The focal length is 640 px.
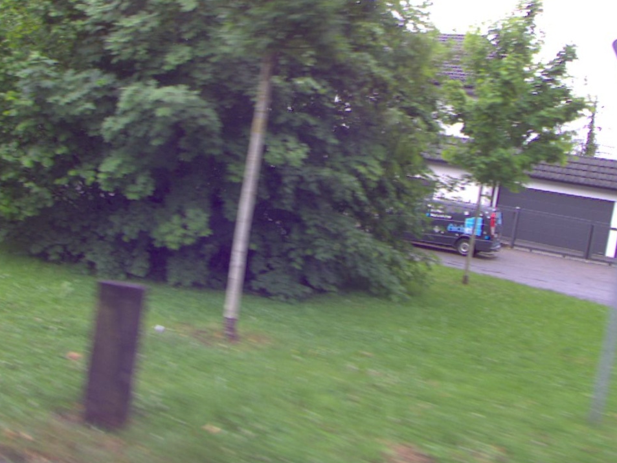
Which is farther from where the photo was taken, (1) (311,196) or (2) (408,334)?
(1) (311,196)

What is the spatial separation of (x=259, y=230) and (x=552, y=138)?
357 inches

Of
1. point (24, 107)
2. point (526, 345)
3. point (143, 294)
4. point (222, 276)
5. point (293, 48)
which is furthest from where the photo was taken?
point (222, 276)

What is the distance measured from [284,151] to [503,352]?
3.58 metres

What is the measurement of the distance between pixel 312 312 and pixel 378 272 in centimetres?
277

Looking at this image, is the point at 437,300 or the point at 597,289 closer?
the point at 437,300

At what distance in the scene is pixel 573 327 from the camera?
36.0ft

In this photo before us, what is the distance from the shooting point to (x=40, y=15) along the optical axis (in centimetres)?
855

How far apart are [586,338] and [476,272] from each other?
8056 mm

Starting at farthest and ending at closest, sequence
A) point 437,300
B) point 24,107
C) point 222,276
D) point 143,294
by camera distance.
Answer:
point 437,300
point 222,276
point 24,107
point 143,294

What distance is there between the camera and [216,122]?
7.88 meters

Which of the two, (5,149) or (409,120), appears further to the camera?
(409,120)

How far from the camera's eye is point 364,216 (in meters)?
11.8

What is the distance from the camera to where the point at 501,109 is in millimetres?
13988

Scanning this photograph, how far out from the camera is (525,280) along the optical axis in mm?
19157

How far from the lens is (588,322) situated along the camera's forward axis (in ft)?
38.7

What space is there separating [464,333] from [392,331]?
1.28 metres

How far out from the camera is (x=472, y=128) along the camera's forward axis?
14553mm

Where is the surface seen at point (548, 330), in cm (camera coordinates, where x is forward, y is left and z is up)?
(1031, -368, -146)

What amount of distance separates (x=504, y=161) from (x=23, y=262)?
9.76 meters

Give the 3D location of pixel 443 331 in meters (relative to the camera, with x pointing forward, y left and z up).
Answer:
(8.67, -1.75, -1.27)

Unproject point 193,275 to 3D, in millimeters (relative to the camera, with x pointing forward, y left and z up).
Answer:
(9004, 1629, -596)

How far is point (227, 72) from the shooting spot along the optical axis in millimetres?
8239
